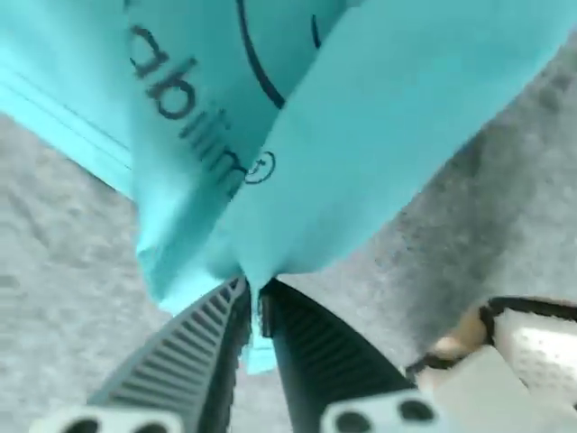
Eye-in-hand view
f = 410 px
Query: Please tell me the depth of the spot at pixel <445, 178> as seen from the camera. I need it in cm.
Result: Roughly 18.4cm
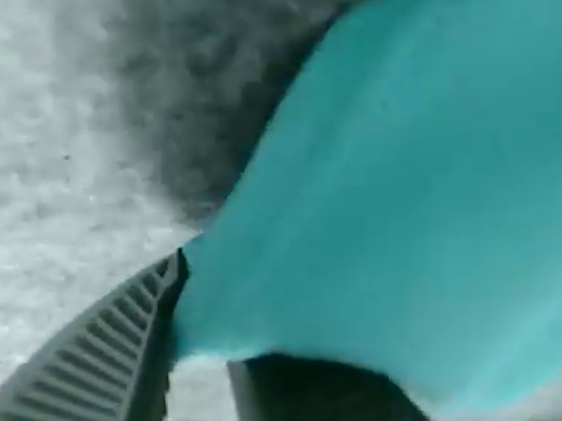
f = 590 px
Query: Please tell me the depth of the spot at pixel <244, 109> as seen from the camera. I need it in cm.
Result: Roughly 10.5cm
